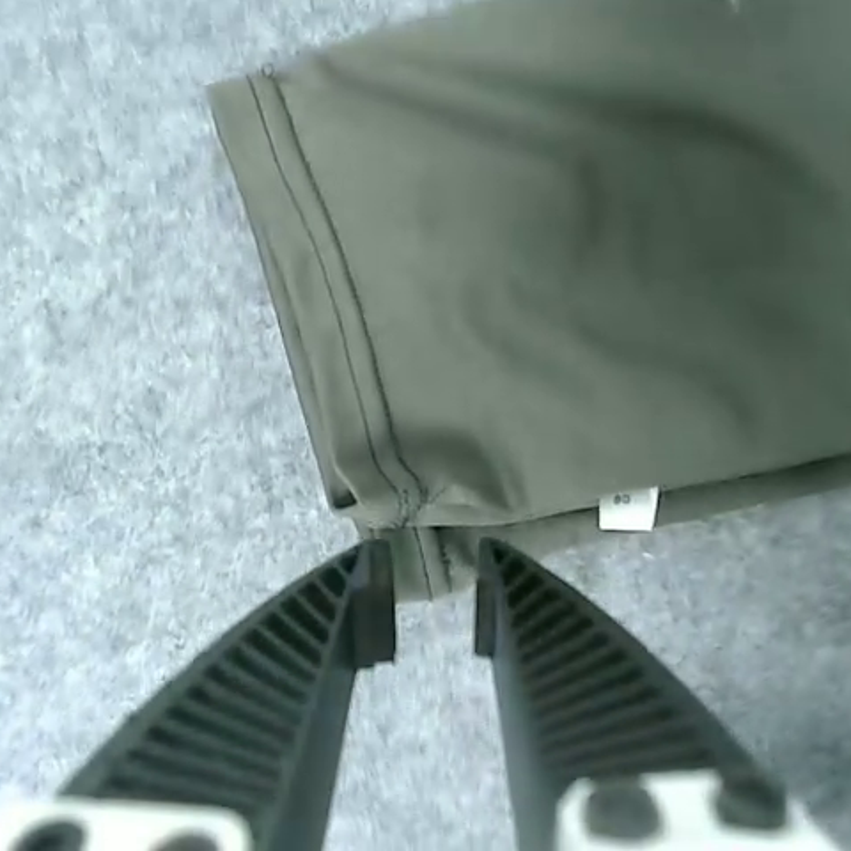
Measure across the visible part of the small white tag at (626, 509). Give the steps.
Actual size: about 1.7 cm
Edges: (598, 509), (656, 509)
Size in pixels = 656 - 598 = 58 px
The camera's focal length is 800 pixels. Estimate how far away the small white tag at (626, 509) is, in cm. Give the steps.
Distance = focal length * actual size / size in pixels = 800 * 1.7 / 58 = 23.4 cm
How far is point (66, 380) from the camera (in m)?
0.254
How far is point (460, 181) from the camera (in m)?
0.232
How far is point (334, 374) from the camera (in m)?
0.236
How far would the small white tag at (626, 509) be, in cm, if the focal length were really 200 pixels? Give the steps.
Distance = focal length * actual size / size in pixels = 200 * 1.7 / 58 = 5.9 cm
